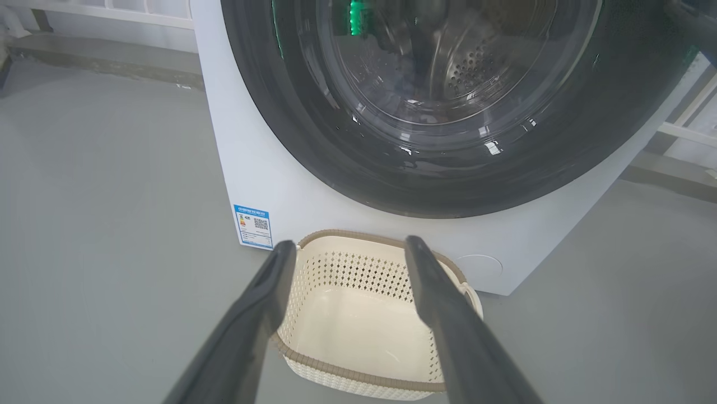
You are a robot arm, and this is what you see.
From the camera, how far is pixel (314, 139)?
I'd say 0.352 meters.

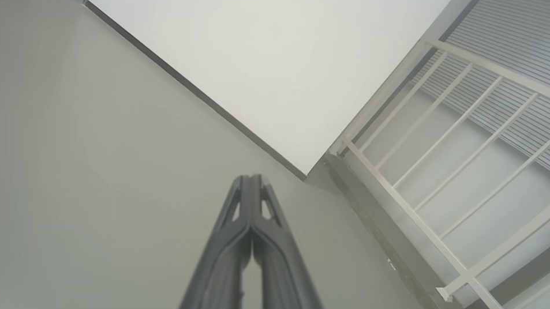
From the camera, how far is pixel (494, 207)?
I'd say 1.113 meters.

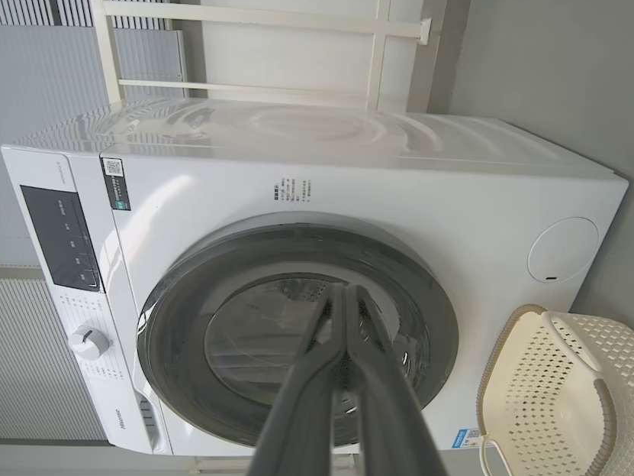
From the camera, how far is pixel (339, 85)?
I'd say 1.141 meters.

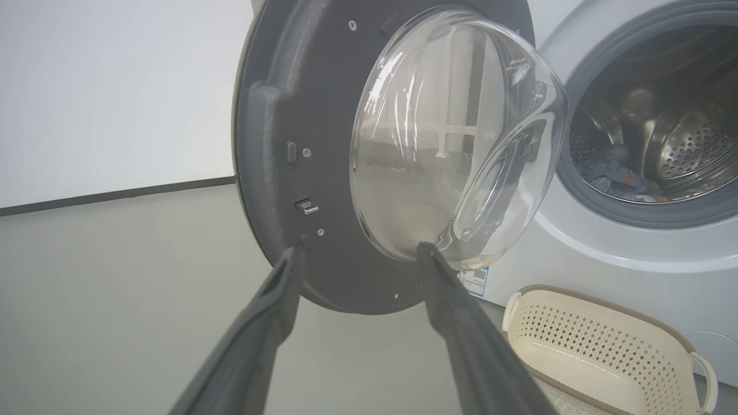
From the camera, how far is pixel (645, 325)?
I'd say 0.463 meters.

